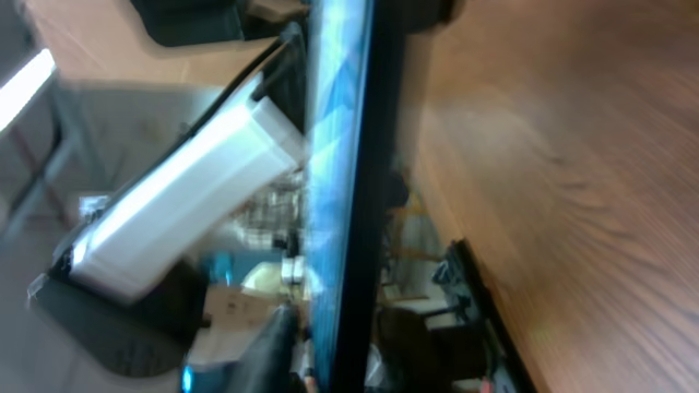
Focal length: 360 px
**Question:** What's the depth of the point at column 133, row 330 in this frame (centimetres)? Digits only.
**Answer:** 25.3

**Question:** Which one is more in the foreground, the point at column 230, row 116 or the point at column 590, row 299?
**Answer:** point at column 230, row 116

**Question:** Would you say the point at column 222, row 289 lies more than 10 centimeters from where the camera is? (Y/N)
**Answer:** Y

**Question:** Tell me how far it is between the point at column 133, row 330 and the point at column 590, row 299. Report lengths in centimetres. Digits only.
**Answer:** 38.0

**Question:** For this image, determine the depth of the point at column 20, row 44. Report lengths in centimetres. Digits only.
**Answer:** 302.4

**Question:** Who's closer to the camera, the point at column 36, row 147 or the point at column 498, row 147?
**Answer:** point at column 498, row 147

**Question:** how far apart the point at column 20, row 44 and the point at column 498, row 147
Report lengths in centimetres. Digits only.
**Answer:** 413.8

**Question:** How far do you reckon the point at column 230, row 116 is from the point at column 222, row 289 (centimetres)? Digits only.
**Answer:** 18.2

